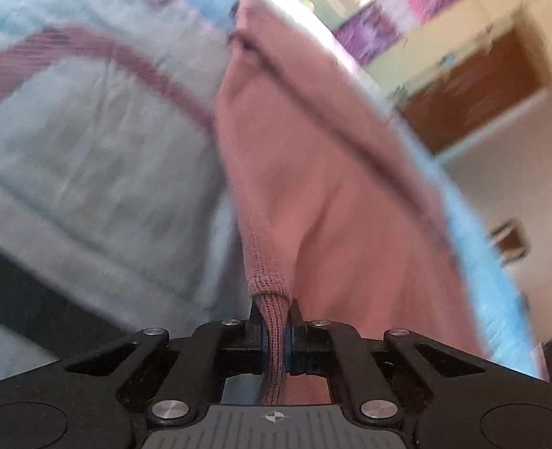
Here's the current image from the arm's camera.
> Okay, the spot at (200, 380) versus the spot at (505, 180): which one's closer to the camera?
spot at (200, 380)
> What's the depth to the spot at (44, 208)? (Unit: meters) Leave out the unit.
0.12
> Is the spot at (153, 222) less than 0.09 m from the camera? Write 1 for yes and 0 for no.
0
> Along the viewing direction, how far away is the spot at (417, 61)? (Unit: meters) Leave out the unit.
2.49
